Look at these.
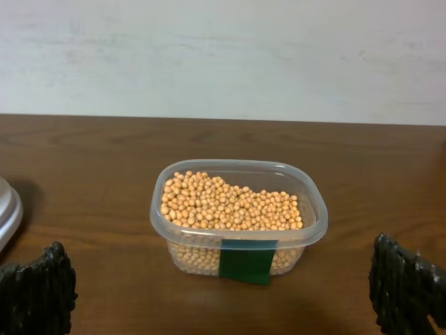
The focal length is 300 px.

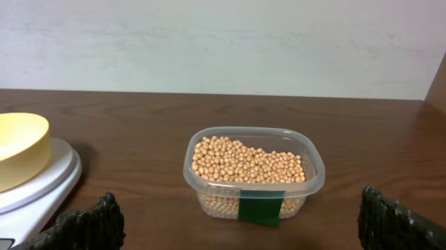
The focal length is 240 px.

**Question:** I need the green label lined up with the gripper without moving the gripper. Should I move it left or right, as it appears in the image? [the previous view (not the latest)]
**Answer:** left

